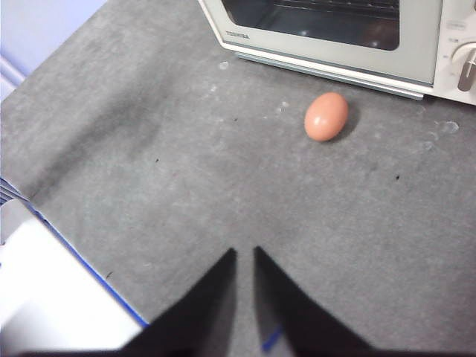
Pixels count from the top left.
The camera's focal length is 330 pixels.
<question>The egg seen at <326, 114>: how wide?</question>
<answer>4.3 cm</answer>
